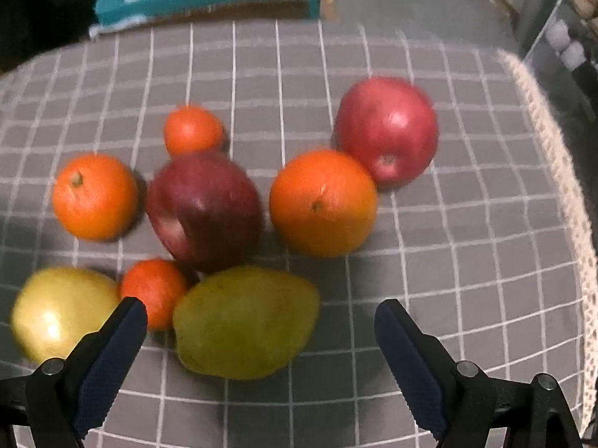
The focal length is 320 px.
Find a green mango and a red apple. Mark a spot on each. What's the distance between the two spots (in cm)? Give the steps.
Green mango: pixel (244, 320), depth: about 14.0 cm
Red apple: pixel (204, 212), depth: about 16.0 cm
Difference across the image: about 5.4 cm
Depth difference = 16.0 - 14.0 = 2.0 cm
Distance = sqrt(difference across the image^2 + depth difference^2) = sqrt(5.4^2 + 2.0^2) = 5.8 cm
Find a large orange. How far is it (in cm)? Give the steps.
Location: (324, 195)
Edge pixels: (270, 190), (375, 215)
Size in pixels = sqrt((375 - 270)^2 + (215 - 190)^2) = 108 px
True size: about 6.2 cm
Distance = focal length * true size / size in pixels = 320 * 6.2 / 108 = 18.4 cm
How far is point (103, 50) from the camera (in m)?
0.266
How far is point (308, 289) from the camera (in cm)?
16.2
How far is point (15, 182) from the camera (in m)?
0.227
